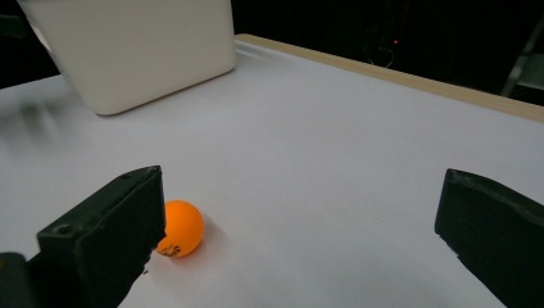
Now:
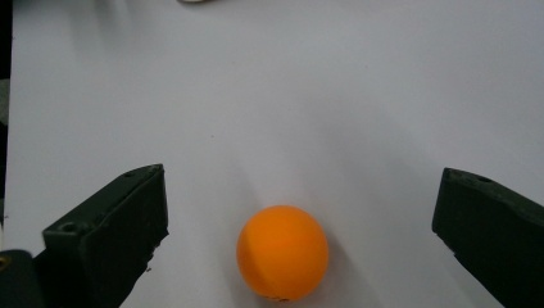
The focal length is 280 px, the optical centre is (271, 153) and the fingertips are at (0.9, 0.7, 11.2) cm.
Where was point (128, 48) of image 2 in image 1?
[59, 150]
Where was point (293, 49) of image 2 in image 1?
[184, 130]
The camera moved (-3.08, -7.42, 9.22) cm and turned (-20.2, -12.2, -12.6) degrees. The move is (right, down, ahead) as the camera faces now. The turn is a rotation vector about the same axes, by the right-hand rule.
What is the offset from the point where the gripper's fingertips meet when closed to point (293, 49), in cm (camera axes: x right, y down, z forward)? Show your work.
Match in image 1: (184, 130)
Lens distortion: small
With the camera's turn undone = (184, 130) rotated by (20.2, 12.2, 12.6) degrees = (259, 13)
Disparity in y = 13 - 49 = -36 px
Pixels from centre = 13 - 153 = -140 px
Depth = (focal length * move down - pixels from centre * move ahead) / disparity = (280 * (-7.42) - (-140) * 9.22) / (-36) = (-2077.6 - (-1290.8)) / (-36) = -786.8 / (-36) = 21.9 cm
Right of the camera = (x - centre x) * depth / focal length = (293 - 271) * 21.9 / 280 = 1.7 cm
Down from the camera = (y - centre y) * depth / focal length = (49 - 153) * 21.9 / 280 = -8.1 cm
Offset = (right, down, depth) - fingertips = (1.7, -8.1, 21.9) - (0.9, 0.7, 11.2) = (0.8, -8.8, 10.7) cm
Between the fingers? no
